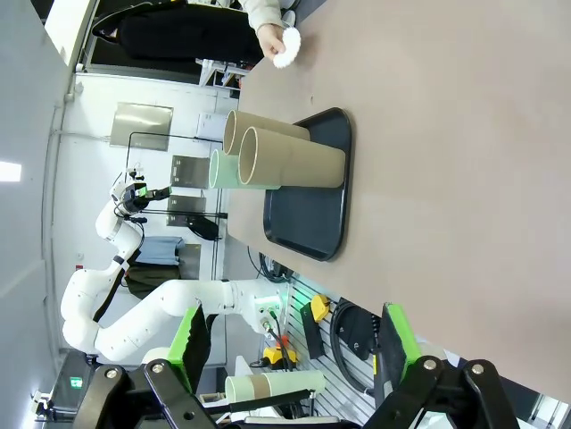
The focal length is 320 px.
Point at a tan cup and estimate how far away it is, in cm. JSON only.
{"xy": [274, 158], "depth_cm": 44.5}
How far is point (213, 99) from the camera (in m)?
4.24
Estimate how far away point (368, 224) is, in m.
0.46
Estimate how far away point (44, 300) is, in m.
3.34
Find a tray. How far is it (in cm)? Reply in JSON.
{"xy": [304, 218], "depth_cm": 63.3}
